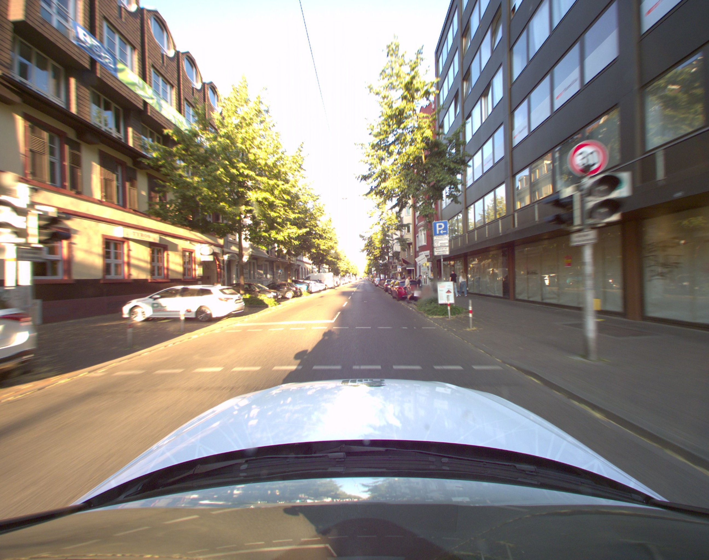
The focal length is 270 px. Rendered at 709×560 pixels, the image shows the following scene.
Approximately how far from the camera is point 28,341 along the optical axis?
404 cm

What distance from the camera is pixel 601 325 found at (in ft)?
23.0

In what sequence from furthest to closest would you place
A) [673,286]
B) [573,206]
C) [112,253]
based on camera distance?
[112,253], [673,286], [573,206]

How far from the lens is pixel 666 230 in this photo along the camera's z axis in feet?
21.7

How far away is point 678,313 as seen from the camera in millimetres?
6389

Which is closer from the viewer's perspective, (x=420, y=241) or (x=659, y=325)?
(x=659, y=325)

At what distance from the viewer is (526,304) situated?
11.7 meters

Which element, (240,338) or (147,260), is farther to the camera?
(147,260)

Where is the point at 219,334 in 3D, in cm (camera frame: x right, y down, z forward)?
(-424, 167, 804)

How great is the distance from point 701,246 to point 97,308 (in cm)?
2084

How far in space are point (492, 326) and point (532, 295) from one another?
561 cm

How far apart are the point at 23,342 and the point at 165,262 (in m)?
14.5

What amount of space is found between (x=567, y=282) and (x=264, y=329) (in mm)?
11072

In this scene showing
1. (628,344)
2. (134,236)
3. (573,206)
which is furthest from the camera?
(134,236)

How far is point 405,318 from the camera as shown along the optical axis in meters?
10.4

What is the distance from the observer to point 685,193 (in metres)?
5.07

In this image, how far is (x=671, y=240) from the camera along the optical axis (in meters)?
6.52

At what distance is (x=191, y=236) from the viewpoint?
62.5 ft

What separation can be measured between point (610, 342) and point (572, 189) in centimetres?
317

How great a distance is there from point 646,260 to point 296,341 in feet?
31.1

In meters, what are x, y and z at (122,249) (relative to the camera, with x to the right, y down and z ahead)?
(-12.25, -1.48, 13.71)

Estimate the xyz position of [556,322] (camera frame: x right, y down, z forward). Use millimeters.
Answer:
(5708, 1269, 7676)
